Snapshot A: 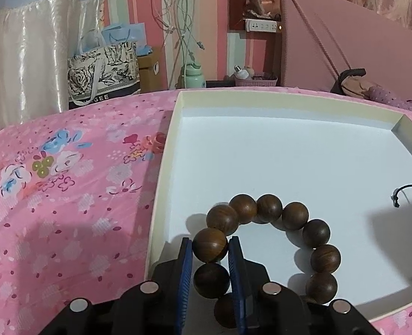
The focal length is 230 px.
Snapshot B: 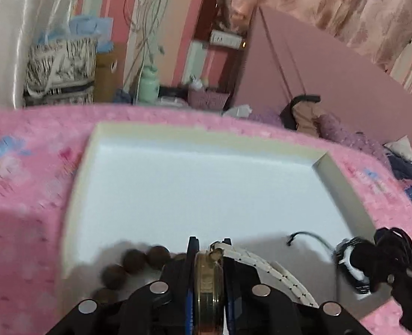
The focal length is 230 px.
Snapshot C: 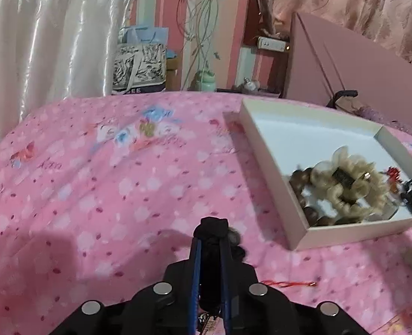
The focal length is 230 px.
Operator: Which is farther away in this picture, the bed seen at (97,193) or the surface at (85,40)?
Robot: That's the surface at (85,40).
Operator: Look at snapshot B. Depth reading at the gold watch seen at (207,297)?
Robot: It's roughly 2.9 inches from the lens.
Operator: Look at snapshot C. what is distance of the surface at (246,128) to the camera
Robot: Looks like 12.4 inches.
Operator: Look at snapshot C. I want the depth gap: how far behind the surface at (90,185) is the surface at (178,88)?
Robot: 37.9 inches.
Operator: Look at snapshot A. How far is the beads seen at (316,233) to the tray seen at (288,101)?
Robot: ~6.5 inches
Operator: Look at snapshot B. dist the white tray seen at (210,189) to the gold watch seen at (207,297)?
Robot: The distance is about 6.8 inches.
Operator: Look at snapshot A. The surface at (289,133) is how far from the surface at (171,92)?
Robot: Around 7.0 inches, point to point.
